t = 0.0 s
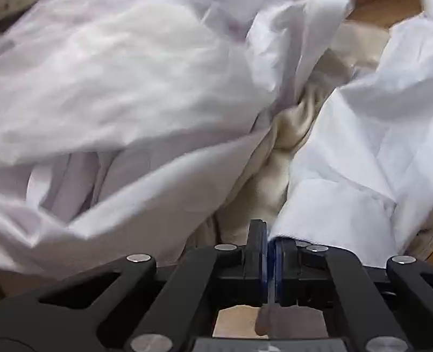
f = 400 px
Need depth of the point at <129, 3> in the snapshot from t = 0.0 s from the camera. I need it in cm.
It's about 36.4 centimeters away.
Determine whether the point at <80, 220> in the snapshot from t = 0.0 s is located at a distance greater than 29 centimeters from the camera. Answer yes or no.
no
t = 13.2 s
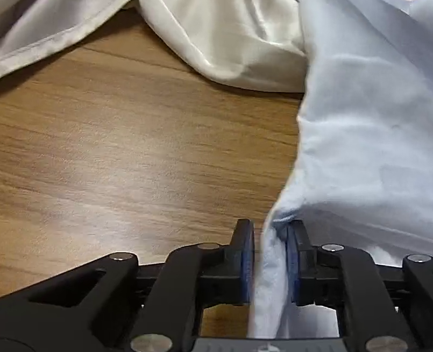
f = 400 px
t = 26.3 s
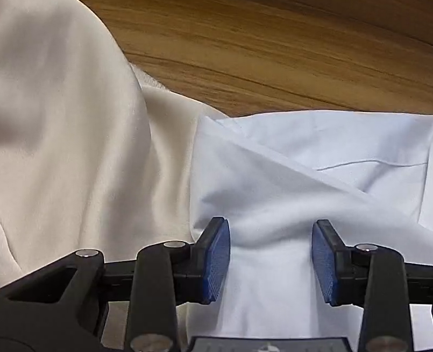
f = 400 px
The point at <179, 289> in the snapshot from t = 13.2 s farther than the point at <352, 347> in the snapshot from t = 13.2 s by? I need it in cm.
Approximately 2.3 centimeters.
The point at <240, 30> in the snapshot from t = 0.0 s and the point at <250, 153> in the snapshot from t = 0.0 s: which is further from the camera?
The point at <240, 30> in the snapshot from t = 0.0 s, I'd say.
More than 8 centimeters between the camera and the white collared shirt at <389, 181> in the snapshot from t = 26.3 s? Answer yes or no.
yes
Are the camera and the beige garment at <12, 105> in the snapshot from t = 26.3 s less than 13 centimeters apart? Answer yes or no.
no
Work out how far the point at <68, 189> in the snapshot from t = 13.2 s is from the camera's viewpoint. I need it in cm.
Maybe 17.7 centimeters.
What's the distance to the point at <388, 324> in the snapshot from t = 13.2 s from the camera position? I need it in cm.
Roughly 6.7 centimeters.
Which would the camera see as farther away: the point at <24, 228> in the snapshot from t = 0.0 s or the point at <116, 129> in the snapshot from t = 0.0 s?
I'd go with the point at <116, 129> in the snapshot from t = 0.0 s.
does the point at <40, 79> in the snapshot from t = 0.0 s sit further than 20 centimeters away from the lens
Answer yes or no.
yes
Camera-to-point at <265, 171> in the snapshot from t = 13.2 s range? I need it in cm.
It's 20.0 centimeters away.
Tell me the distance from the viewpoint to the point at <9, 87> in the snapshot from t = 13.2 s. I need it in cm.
I'd estimate 20.5 centimeters.
